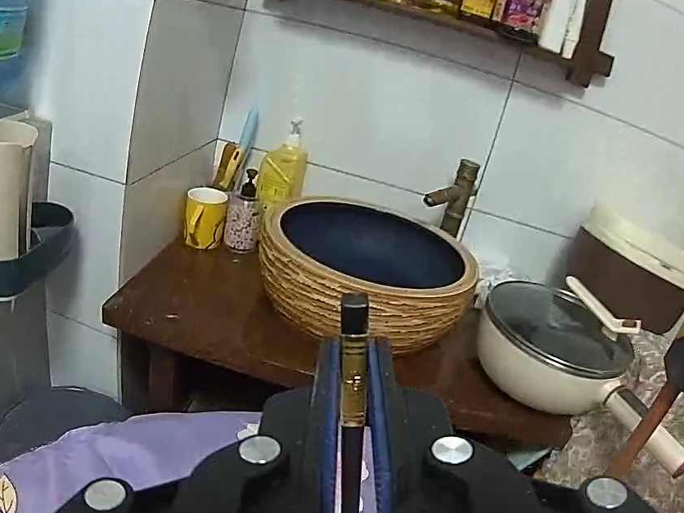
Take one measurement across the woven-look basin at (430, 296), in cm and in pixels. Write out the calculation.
Real size ≈ 34.7 cm
Edge pixels: (259, 254), (472, 296)
Size in the image = √((472 − 259)² + (296 − 254)²) = 217 px
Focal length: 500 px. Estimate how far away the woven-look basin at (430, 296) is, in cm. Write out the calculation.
Depth = focal length × real size ÷ size in the image = 500 × 34.7 ÷ 217 = 80.0 cm
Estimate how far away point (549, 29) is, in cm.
87.8
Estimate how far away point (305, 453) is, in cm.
8.0
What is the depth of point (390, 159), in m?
1.087
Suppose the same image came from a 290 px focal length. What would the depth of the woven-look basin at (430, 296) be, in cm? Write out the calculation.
Depth = focal length × real size ÷ size in the image = 290 × 34.7 ÷ 217 = 46.4 cm
